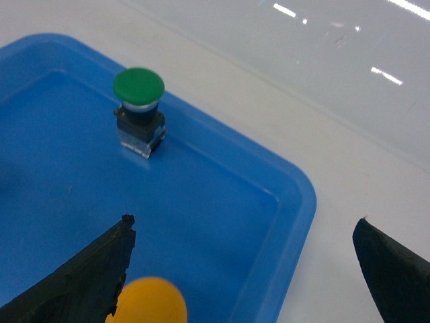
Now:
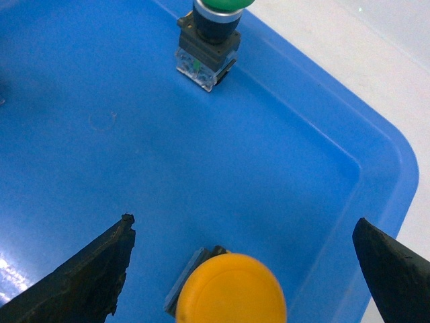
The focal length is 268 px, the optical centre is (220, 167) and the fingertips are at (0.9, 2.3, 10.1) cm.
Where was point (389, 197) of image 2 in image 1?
[295, 220]
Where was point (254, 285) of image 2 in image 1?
[162, 298]
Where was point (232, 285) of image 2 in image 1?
[145, 300]
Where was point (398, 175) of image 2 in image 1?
[300, 202]
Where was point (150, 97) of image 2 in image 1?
[99, 168]
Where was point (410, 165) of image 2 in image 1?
[308, 192]
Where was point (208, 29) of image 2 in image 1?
[134, 116]
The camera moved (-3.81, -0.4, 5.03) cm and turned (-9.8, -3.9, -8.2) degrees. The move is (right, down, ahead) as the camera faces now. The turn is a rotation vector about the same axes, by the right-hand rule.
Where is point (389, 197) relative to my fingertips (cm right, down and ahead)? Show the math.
Match in image 1: (295, 220)
Lens distortion: small
With the camera's turn undone = (295, 220) rotated by (9.8, 3.9, 8.2) degrees = (308, 186)
Disparity in x = 308 − 389 = -81 px
Pixels from centre = 308 − 220 = 88 px
Depth = (focal length × move right − pixels from centre × move ahead) / disparity = (268 × (-3.81) − 88 × 5.03) / (-81) = (-1021.08 − 442.64) / (-81) = -1463.72 / (-81) = 18.1 cm
Right of the camera ≈ 11.6 cm
Down from the camera ≈ 2.0 cm
From the fingertips = (right, down, depth) − fingertips = (11.6, 2.0, 18.1) − (0.9, 2.3, 10.1) = (10.7, -0.3, 8.0) cm
Would closing now pinch that exact spot? no
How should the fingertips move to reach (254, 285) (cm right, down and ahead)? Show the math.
Match in image 1: (162, 298)
Lens distortion: small
With the camera's turn undone = (162, 298) rotated by (9.8, 3.9, 8.2) degrees = (170, 236)
Disparity in x = 170 − 254 = -84 px
Pixels from centre = 170 − 220 = -50 px
Depth = (focal length × move right − pixels from centre × move ahead) / disparity = (268 × (-3.81) − (-50) × 5.03) / (-84) = (-1021.08 − (-251.5)) / (-84) = -769.58 / (-84) = 9.2 cm
Right of the camera = (x − centre x) × depth / focal length = (254 − 220) × 9.2 / 268 = 1.2 cm
Down from the camera = (y − centre y) × depth / focal length = (285 − 167) × 9.2 / 268 = 4.1 cm
From the fingertips = (right, down, depth) − fingertips = (1.2, 4.1, 9.2) − (0.9, 2.3, 10.1) = (0.3, 1.8, -0.9) cm
Would closing now pinch that exact spot? maybe
